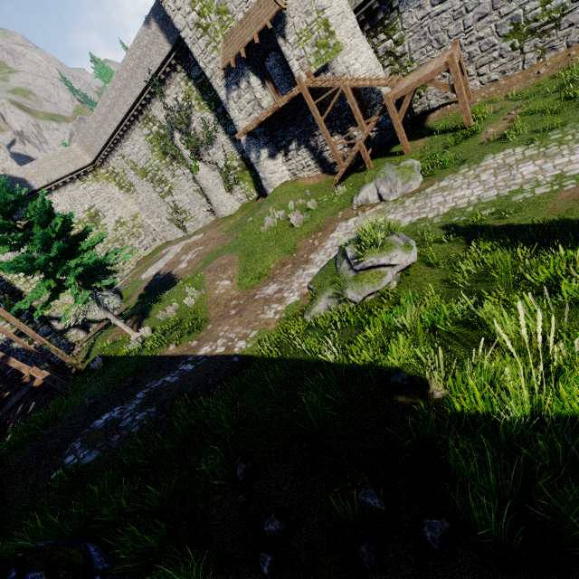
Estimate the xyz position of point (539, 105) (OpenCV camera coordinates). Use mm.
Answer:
(10673, -7855, 12352)

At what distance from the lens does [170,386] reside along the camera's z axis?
375 inches

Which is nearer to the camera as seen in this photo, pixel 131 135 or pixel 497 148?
pixel 497 148

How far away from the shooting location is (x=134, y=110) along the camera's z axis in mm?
29531

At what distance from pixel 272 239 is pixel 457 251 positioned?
35.5 feet

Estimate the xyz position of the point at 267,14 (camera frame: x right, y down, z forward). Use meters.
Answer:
(-1.31, -16.27, 17.09)

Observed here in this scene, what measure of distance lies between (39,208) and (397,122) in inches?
709

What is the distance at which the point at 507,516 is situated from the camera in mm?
2885

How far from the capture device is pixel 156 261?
33.7 meters

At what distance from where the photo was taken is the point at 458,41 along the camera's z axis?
15055 mm

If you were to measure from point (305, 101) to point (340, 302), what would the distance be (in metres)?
17.3

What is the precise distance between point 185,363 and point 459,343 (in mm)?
9251

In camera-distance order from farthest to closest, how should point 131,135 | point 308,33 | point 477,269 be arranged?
point 131,135, point 308,33, point 477,269

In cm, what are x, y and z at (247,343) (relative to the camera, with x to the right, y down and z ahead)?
(-150, 192, 1030)

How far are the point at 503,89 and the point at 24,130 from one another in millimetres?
109924

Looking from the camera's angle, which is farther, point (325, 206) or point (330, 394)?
point (325, 206)

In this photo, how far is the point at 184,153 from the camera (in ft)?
99.7

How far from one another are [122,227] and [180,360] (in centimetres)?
3561

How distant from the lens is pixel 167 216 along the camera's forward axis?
39.6m

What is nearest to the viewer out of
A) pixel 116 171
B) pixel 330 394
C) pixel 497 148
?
pixel 330 394

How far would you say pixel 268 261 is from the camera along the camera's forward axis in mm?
15594

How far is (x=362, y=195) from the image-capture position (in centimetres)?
1486

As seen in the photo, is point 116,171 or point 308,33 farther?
point 116,171
